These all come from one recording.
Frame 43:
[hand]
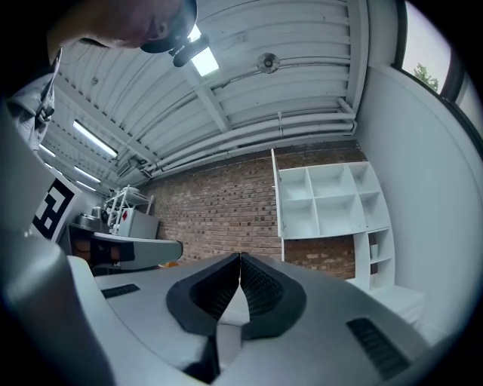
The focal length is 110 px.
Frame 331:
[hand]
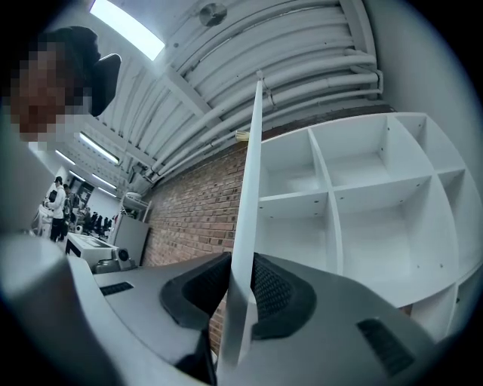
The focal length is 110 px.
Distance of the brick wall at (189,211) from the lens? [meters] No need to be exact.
1.2 m

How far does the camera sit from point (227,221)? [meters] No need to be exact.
0.8 m

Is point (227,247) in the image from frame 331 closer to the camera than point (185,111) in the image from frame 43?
yes

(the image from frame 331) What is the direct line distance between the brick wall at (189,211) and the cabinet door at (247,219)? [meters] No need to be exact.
1.3 m

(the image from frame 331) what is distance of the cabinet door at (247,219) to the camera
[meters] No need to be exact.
0.1 m

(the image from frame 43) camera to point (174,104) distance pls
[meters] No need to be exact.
1.3 m

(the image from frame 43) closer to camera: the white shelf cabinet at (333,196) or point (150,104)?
the white shelf cabinet at (333,196)

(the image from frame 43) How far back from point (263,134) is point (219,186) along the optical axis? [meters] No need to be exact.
0.3 m

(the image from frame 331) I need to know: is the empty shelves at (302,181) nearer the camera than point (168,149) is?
yes

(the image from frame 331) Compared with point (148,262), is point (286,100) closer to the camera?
yes

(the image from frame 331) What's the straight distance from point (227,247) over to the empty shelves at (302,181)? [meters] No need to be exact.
0.6 m

